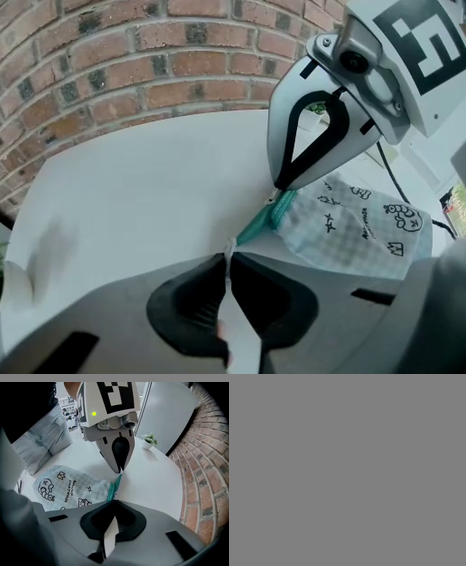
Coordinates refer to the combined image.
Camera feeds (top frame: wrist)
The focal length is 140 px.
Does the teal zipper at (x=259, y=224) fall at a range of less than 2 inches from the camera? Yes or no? no
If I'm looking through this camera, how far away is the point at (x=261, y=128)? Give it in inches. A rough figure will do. 11
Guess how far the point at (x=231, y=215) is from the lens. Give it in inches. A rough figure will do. 5
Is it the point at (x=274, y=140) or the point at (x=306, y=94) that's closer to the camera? point at (x=306, y=94)
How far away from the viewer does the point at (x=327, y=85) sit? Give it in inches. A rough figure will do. 3
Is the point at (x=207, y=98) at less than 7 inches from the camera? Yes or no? no
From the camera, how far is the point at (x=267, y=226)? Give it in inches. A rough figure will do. 5
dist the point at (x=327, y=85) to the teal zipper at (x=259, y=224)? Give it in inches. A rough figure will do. 5
